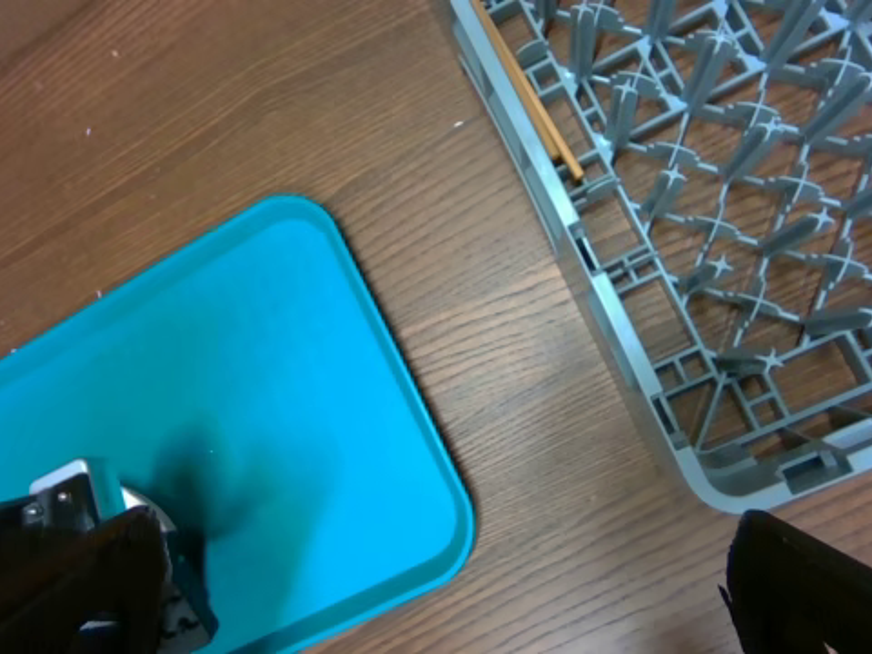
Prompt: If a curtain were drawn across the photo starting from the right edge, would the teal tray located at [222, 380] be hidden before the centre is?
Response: no

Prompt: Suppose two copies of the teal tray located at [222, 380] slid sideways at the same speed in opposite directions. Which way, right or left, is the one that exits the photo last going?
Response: right

